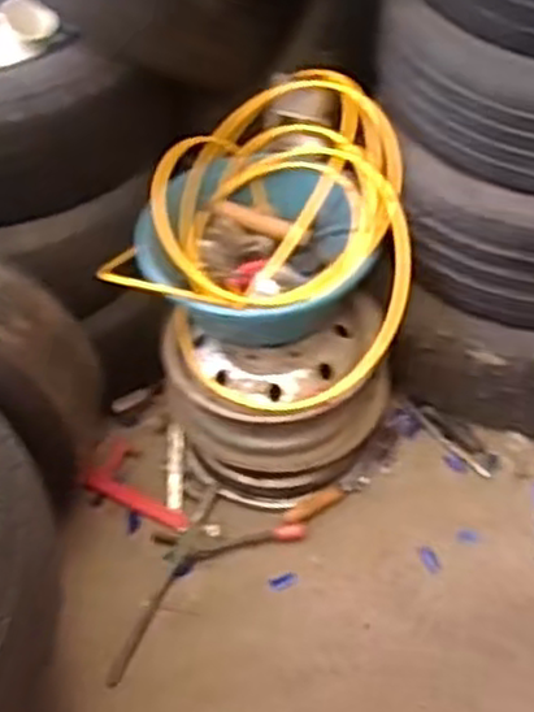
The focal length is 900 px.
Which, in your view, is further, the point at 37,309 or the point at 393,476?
the point at 393,476

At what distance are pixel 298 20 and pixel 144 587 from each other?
1064 millimetres

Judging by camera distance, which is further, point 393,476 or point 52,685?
point 393,476

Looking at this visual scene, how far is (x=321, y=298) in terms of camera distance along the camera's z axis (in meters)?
1.509

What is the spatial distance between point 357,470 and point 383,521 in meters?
0.112

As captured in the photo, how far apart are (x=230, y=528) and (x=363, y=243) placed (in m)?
0.574

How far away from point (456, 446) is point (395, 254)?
485mm

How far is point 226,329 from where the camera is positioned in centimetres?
157.4

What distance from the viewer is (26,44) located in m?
1.487

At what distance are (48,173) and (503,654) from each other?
3.540 feet

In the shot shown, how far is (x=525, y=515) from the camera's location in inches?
63.75

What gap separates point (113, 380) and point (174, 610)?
473mm

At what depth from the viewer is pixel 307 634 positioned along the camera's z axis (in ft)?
5.054

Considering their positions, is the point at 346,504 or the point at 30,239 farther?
the point at 346,504

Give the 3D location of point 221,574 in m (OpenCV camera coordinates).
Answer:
(-0.080, 0.384, 1.610)

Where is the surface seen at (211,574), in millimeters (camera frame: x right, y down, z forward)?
(-98, 384, 1607)

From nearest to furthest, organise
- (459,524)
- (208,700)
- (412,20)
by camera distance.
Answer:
(412,20)
(208,700)
(459,524)

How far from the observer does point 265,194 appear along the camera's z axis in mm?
1653

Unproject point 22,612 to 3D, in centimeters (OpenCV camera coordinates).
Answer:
(-24.4, 25.6, 91.6)

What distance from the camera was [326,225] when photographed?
5.168 ft

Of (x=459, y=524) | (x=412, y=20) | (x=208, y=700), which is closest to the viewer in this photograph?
(x=412, y=20)

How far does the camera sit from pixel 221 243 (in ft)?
5.330

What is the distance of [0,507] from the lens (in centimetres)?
90.3
